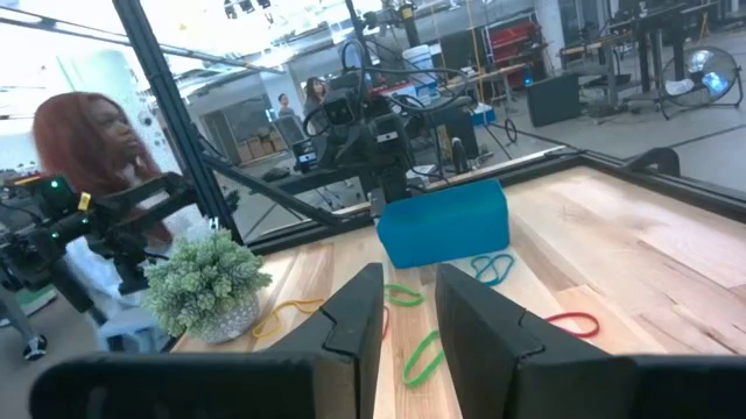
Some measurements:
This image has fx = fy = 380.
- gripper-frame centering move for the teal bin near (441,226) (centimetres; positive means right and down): [+8, +14]
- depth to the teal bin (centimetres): 51
